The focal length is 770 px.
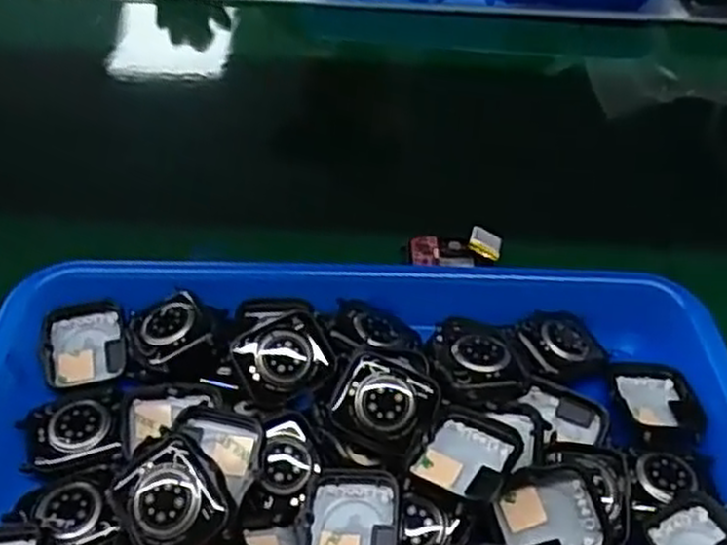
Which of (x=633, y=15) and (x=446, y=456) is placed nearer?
(x=446, y=456)

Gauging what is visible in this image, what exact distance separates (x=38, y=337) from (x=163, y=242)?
0.912m

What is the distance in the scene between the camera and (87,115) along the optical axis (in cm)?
104.1

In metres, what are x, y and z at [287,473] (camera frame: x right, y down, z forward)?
(-0.029, 0.078, 0.298)

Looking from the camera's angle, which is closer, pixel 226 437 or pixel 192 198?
pixel 226 437

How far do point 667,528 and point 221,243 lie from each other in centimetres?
105.1

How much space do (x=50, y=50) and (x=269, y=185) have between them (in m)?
0.418

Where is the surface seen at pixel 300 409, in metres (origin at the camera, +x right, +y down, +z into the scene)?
(-0.026, 0.056, 0.314)

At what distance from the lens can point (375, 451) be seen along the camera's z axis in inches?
12.35

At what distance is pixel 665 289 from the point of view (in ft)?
1.217

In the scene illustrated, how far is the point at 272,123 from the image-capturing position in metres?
1.198

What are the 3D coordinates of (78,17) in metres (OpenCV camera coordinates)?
(-0.334, -0.300, 0.900)

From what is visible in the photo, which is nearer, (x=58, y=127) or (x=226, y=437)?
(x=226, y=437)

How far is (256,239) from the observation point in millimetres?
1312

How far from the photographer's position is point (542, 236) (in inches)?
87.98

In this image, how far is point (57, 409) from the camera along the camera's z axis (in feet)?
1.058

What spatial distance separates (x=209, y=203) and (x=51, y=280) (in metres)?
0.895

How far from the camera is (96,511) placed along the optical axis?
29.3cm

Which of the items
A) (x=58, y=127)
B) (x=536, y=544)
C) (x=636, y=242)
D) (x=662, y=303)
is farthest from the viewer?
(x=636, y=242)

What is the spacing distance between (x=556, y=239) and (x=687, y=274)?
1.236 feet

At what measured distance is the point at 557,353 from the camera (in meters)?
0.352

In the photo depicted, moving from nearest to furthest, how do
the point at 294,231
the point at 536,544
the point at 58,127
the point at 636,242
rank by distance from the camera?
1. the point at 536,544
2. the point at 58,127
3. the point at 294,231
4. the point at 636,242

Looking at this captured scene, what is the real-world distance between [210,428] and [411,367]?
84mm
